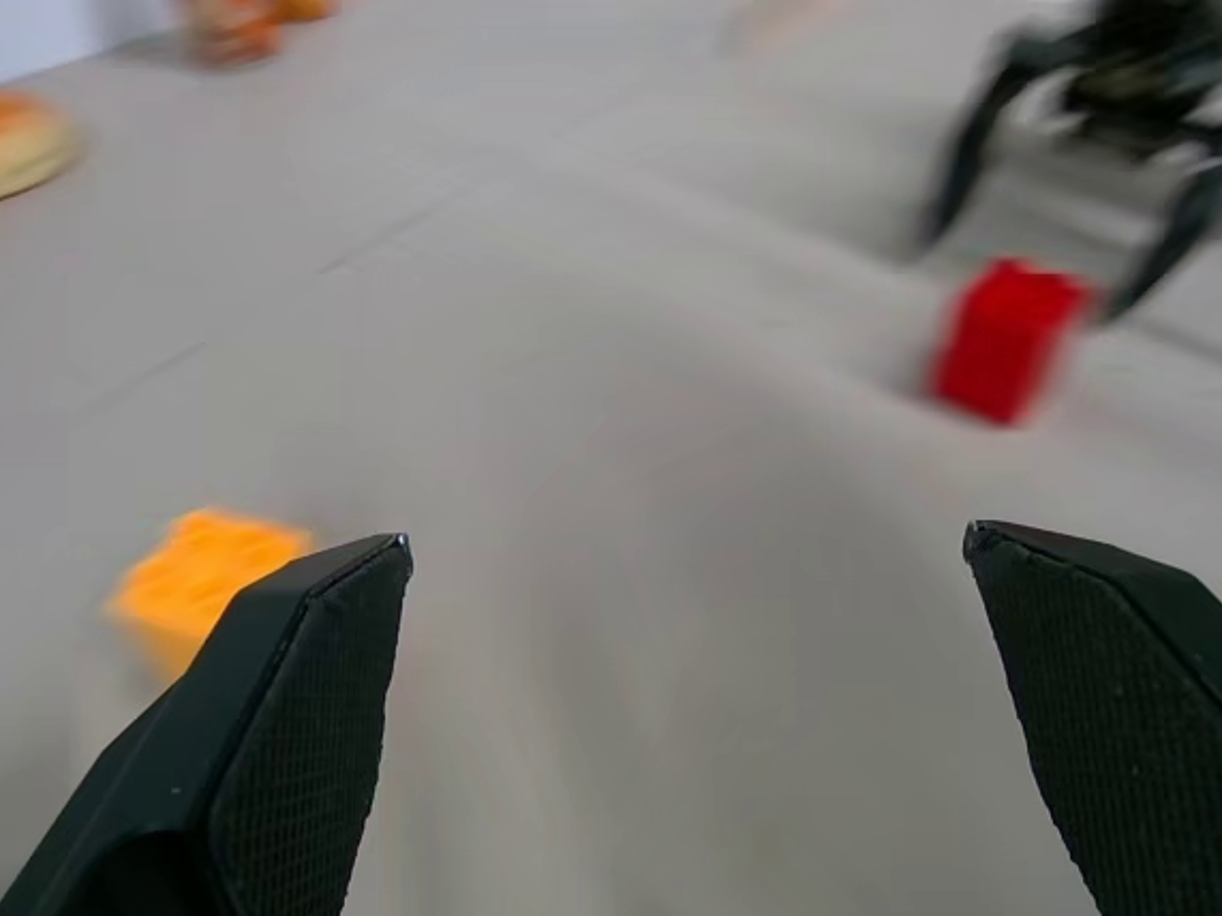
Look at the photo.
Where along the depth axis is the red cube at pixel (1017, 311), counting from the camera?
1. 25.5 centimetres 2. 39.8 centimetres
1
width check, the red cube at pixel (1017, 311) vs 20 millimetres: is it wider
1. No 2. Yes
2
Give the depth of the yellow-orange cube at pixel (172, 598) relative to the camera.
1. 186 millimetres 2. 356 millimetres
1
